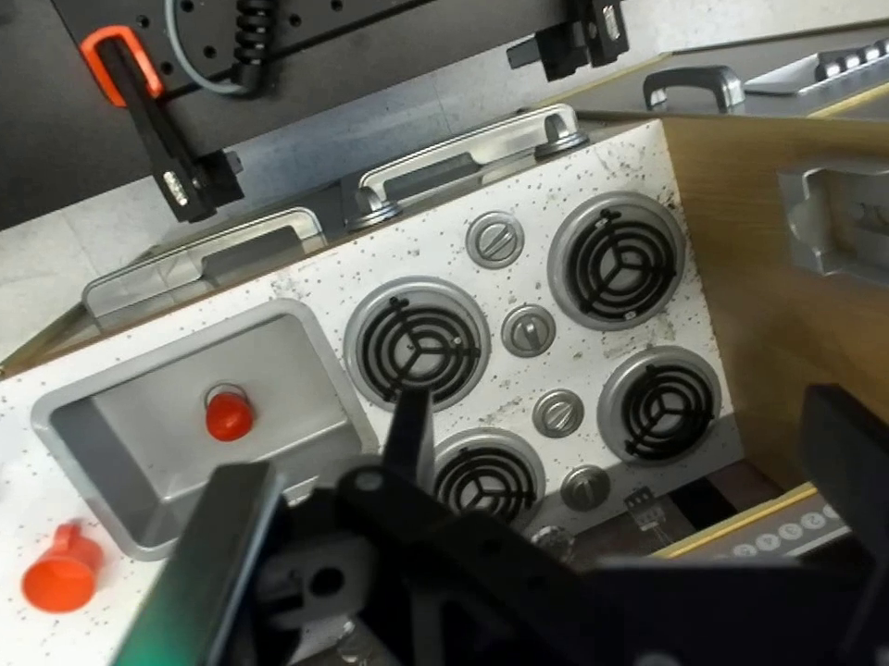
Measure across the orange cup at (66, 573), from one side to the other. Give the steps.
True size ≈ 5.3 cm
Edges: (41, 555), (93, 593)
Size in pixels = sqrt((93 - 41)^2 + (593 - 555)^2) = 64 px
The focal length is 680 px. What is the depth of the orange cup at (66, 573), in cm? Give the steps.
Depth = focal length * true size / size in pixels = 680 * 5.3 / 64 = 56.3 cm
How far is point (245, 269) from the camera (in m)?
0.636
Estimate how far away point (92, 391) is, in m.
0.570
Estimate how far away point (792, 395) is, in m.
0.636
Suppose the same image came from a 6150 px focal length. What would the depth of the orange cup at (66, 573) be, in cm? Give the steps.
Depth = focal length * true size / size in pixels = 6150 * 5.3 / 64 = 509.3 cm
